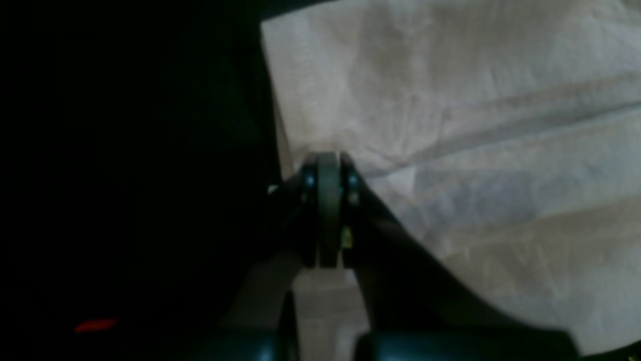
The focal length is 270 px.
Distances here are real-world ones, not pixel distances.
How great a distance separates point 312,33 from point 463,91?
0.221 feet

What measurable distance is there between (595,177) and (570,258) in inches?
1.53

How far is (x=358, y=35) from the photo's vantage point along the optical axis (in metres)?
0.111

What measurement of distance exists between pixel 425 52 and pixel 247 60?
7.7 centimetres

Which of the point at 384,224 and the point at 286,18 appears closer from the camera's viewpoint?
the point at 384,224

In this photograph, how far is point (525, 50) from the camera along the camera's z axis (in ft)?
0.349

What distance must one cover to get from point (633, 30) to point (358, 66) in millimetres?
103

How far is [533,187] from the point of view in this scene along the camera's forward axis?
0.112 meters

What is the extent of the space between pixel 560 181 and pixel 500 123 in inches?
1.32

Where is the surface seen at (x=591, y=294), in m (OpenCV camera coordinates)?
(0.123, 0.051, 0.123)

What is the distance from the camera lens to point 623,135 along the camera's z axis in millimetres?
105

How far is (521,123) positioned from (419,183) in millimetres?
47

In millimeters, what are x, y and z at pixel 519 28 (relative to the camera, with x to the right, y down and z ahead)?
(75, -60, 105)

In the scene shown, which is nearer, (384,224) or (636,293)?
(384,224)

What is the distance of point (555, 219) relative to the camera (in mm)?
118

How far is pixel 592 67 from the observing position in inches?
4.09

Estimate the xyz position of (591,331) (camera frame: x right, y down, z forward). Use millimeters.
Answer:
(126, 70, 126)

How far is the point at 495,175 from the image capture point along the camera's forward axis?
0.114 metres

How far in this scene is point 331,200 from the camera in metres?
0.093

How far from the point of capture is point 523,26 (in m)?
0.104
